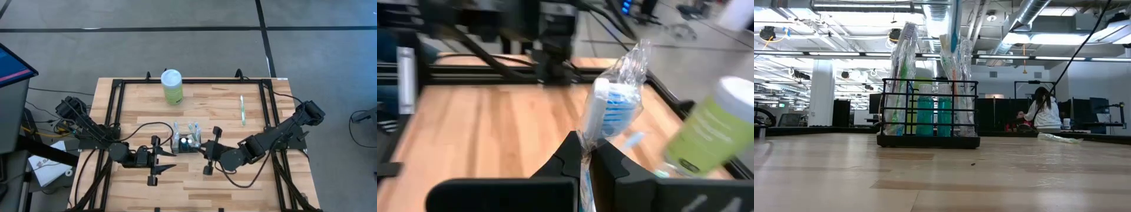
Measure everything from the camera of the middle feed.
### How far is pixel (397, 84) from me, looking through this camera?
Maybe 48.3 centimetres.

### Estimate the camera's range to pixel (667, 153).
I'd estimate 45.6 centimetres.

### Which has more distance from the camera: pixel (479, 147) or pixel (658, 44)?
Looks like pixel (658, 44).

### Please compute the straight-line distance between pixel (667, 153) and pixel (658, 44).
approx 376.7 centimetres

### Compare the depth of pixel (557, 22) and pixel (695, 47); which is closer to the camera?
Pixel (557, 22) is closer.

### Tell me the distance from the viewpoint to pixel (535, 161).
39.9 centimetres.

